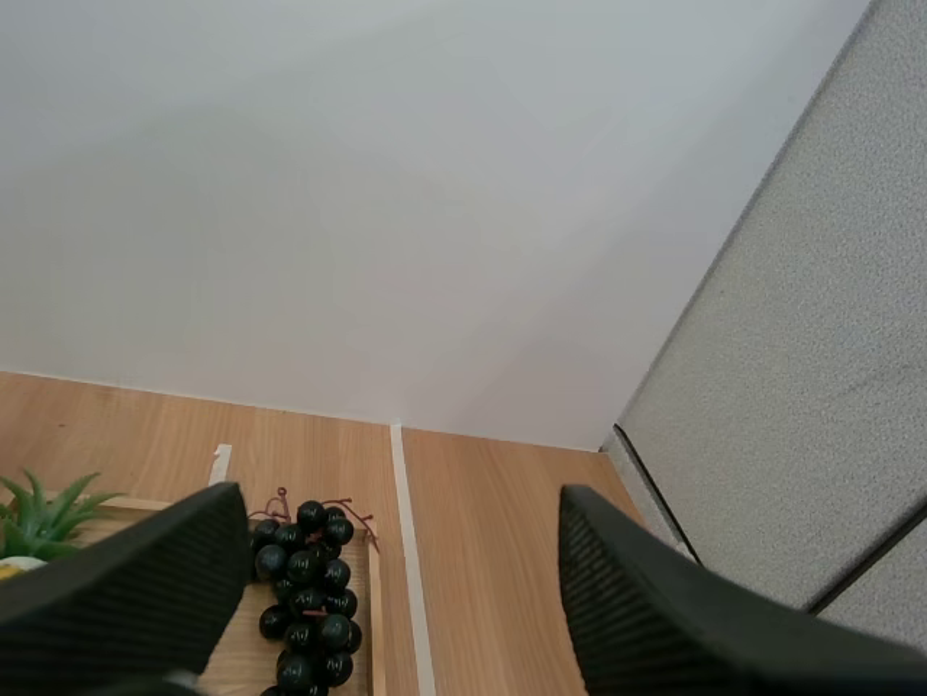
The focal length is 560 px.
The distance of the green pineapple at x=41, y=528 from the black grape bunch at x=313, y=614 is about 16.9 centimeters.
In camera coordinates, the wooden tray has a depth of 35.2 centimeters.
